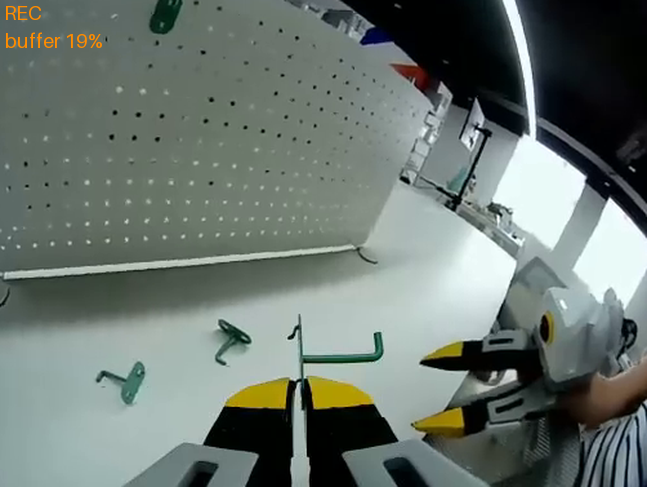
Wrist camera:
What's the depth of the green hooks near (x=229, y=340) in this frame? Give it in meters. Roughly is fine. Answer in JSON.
{"value_m": 0.28}
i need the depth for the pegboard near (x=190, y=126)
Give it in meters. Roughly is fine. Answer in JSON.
{"value_m": 0.25}
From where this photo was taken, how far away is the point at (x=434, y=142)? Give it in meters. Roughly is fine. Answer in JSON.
{"value_m": 4.54}
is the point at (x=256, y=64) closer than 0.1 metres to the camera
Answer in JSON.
{"value": false}
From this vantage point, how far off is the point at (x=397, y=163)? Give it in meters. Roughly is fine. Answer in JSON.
{"value_m": 0.54}
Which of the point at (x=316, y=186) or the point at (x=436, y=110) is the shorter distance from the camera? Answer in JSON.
{"value": "point at (x=316, y=186)"}
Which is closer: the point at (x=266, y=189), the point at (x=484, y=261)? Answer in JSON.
{"value": "point at (x=266, y=189)"}
